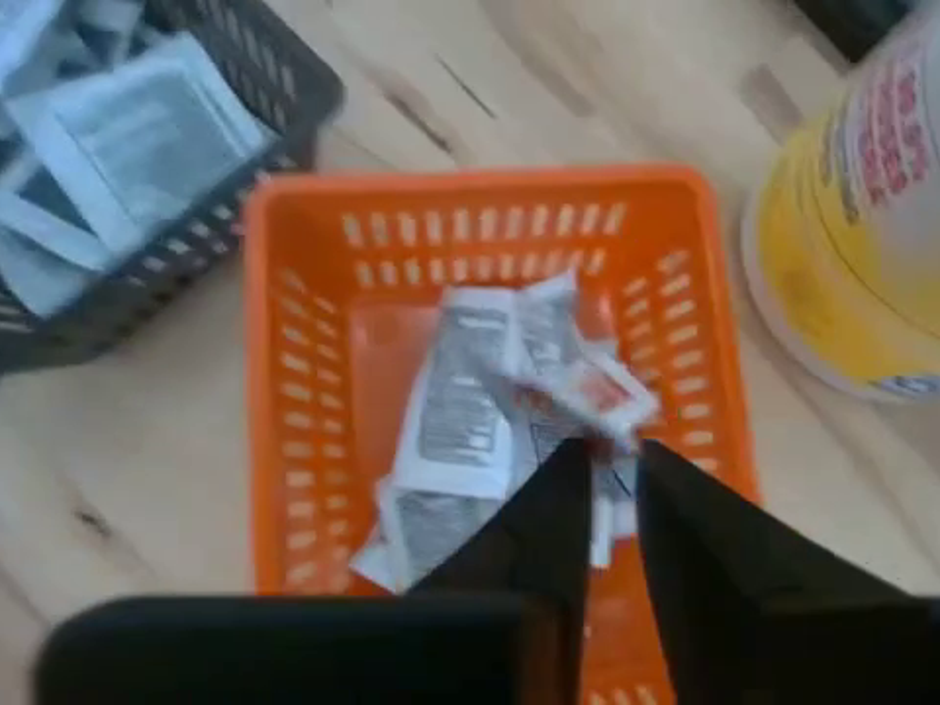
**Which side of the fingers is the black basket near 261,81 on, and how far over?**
Left by 93mm

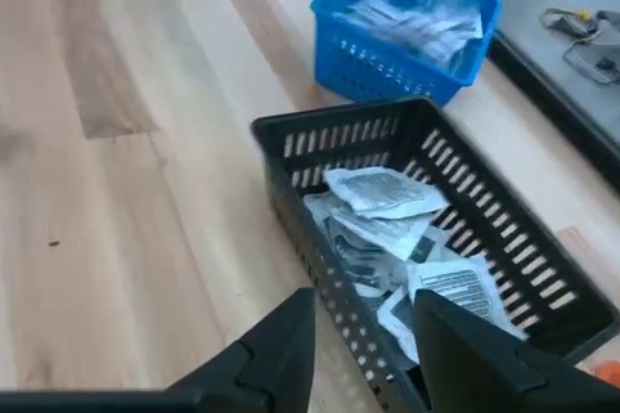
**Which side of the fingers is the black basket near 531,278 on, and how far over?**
Right by 90mm

